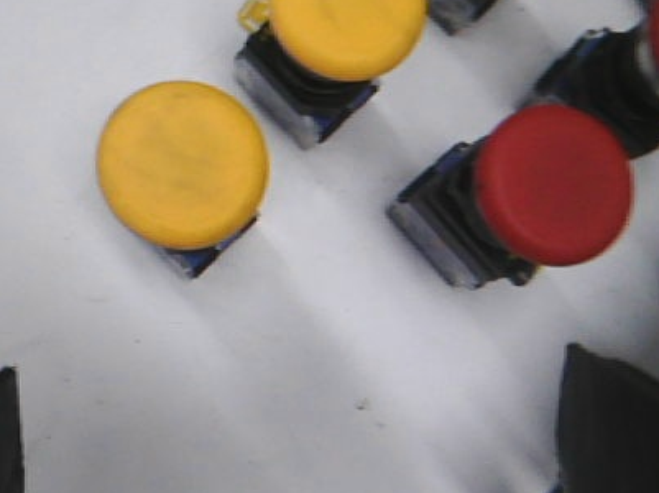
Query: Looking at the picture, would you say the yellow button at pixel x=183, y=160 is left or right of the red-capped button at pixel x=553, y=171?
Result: left
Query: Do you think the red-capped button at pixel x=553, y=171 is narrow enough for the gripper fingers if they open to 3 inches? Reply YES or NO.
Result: YES
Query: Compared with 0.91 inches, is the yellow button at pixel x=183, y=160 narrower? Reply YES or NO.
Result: NO
